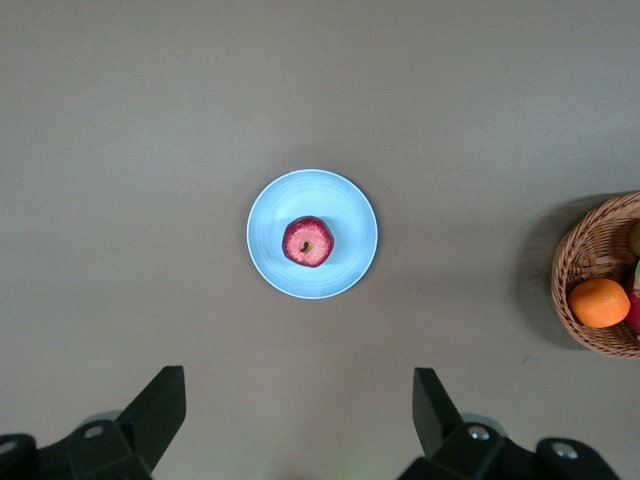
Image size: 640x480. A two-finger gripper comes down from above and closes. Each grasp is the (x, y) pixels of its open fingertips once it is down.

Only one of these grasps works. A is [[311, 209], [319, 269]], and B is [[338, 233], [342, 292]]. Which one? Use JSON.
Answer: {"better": "A", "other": "slips"}

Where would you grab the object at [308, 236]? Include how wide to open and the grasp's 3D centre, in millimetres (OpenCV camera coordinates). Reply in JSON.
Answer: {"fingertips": [[280, 226], [337, 252]], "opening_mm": 90, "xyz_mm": [-20, -7, 560]}

